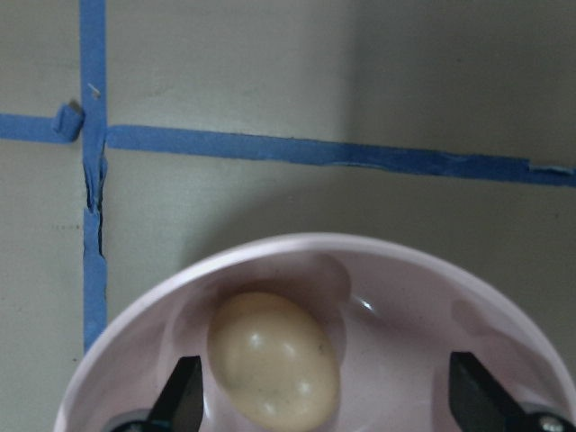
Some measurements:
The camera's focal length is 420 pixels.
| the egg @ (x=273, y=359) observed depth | 15.2 centimetres |
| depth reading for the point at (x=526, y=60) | 16.1 centimetres |
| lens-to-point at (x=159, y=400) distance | 11.7 centimetres |
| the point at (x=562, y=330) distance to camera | 18.4 centimetres |
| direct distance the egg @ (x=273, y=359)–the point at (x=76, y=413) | 6.4 centimetres |
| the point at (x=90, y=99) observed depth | 16.2 centimetres |
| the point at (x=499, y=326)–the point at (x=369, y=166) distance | 8.0 centimetres |
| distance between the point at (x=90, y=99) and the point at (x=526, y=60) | 17.0 centimetres |
